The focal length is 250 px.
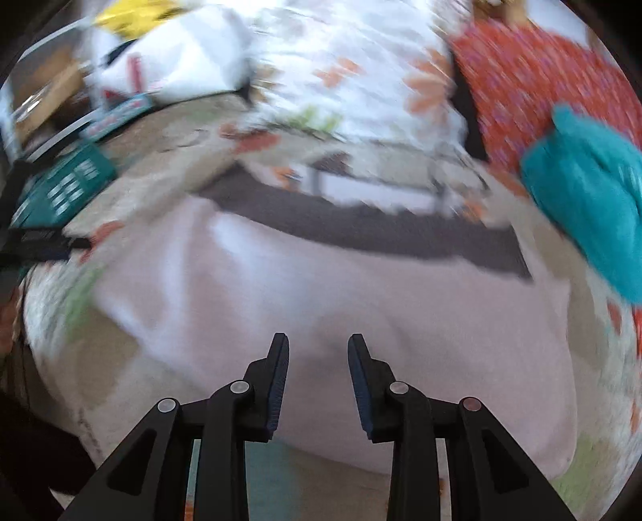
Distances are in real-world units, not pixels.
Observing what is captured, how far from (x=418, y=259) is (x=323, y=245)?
8.6 centimetres

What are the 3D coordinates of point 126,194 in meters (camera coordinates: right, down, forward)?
(-0.333, -0.141, 0.316)

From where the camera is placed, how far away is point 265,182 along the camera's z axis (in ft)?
1.008

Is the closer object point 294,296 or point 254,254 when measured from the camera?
point 294,296

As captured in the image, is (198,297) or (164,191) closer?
(198,297)

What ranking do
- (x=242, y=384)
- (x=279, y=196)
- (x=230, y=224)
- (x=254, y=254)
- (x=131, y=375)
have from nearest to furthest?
(x=242, y=384) → (x=131, y=375) → (x=254, y=254) → (x=230, y=224) → (x=279, y=196)

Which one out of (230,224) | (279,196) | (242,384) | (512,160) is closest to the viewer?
(242,384)

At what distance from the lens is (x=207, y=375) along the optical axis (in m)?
0.150

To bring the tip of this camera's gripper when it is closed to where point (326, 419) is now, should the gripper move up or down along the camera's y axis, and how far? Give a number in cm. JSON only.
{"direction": "down", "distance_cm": 5.1}

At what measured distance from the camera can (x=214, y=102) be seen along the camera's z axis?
527 mm

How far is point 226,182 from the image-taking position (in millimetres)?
309

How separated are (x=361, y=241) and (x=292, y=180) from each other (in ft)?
0.473

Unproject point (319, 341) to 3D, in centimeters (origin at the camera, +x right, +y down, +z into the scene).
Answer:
(0.1, 4.6, 16.4)

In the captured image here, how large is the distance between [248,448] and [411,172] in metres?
0.356

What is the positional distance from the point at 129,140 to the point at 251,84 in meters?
0.325

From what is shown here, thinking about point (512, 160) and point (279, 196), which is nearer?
point (279, 196)

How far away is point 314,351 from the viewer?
0.160 m

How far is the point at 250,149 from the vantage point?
0.374m

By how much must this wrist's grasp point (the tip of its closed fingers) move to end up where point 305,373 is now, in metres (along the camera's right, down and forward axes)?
(-0.009, 0.028, 0.022)

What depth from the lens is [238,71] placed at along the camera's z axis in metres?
0.482

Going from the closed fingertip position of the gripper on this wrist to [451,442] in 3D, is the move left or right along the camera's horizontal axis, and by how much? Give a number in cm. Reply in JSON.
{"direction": "right", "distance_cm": 4.3}

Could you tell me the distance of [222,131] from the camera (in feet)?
1.432

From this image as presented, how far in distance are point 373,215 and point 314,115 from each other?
0.843 feet

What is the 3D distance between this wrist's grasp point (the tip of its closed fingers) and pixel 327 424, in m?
0.054

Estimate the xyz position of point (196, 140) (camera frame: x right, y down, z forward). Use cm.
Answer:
(-25.6, -28.5, 42.0)

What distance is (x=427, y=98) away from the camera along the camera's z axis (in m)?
0.292

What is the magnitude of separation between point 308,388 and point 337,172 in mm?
271
